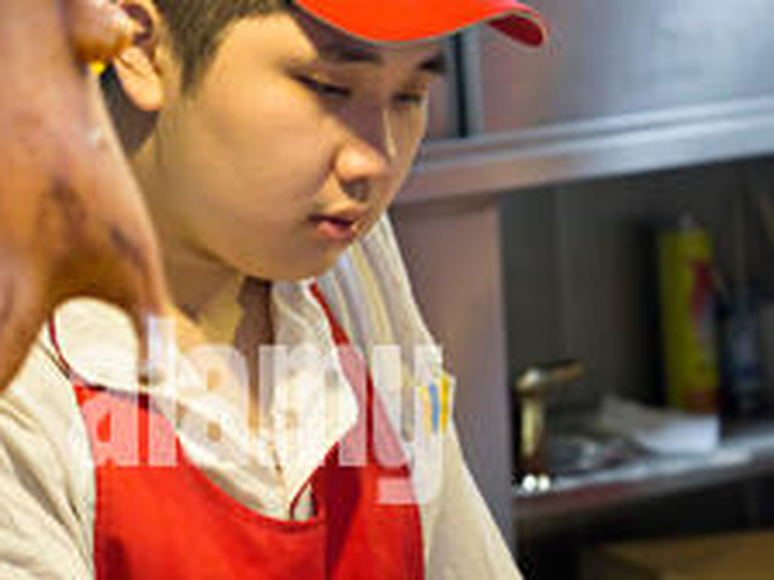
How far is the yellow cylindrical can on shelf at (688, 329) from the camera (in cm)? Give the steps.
Opposite edges: (682, 219), (693, 413)
Actual size ≈ 33.2 cm
Size in pixels = √((693 − 682)² + (413 − 219)²) = 194 px
Focal length ≈ 2200 px
Depth = focal length × actual size / size in pixels = 2200 × 33.2 / 194 = 376.5 cm
